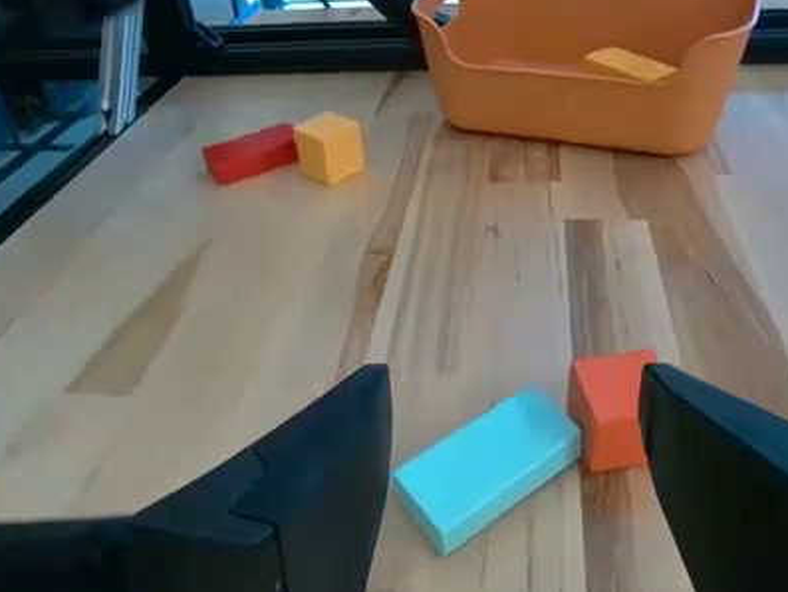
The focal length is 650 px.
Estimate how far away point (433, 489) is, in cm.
20.6
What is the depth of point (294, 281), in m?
0.32
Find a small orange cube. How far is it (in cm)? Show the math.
Pixel: (614, 408)
Endpoints: (612, 354), (612, 469)
Apparent size = 469 - 354 = 115 px
Real size: about 3.9 cm
Depth = focal length * real size / apparent size = 650 * 3.9 / 115 = 22.0 cm
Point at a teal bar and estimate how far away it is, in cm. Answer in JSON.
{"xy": [487, 471], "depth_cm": 21.1}
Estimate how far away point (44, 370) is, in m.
0.28
